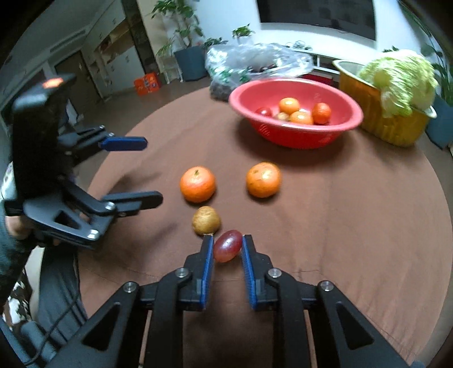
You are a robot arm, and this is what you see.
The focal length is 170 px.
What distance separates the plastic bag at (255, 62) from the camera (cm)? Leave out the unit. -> 36.5
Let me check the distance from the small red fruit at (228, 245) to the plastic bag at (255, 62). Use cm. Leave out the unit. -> 47.6
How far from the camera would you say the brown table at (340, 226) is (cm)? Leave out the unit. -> 14.3
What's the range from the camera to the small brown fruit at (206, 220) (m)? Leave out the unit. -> 0.151
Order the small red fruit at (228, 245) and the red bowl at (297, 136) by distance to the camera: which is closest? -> small red fruit
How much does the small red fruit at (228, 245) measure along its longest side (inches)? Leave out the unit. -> 1.0
